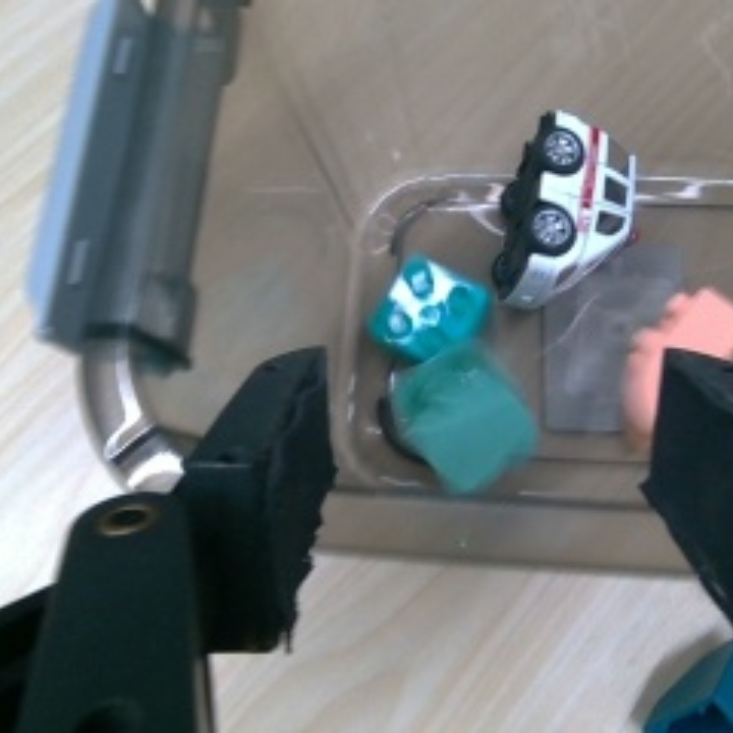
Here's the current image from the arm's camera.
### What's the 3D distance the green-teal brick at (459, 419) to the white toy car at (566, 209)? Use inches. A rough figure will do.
Approx. 3 in.

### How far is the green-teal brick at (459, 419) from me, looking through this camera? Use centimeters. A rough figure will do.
Approx. 21 cm.

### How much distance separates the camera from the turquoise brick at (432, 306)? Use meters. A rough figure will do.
Approx. 0.23 m.

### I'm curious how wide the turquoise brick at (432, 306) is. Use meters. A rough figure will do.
Approx. 0.03 m.

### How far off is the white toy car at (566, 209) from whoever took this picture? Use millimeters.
Approx. 208 mm.

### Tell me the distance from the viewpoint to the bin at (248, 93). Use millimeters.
Approx. 164 mm.

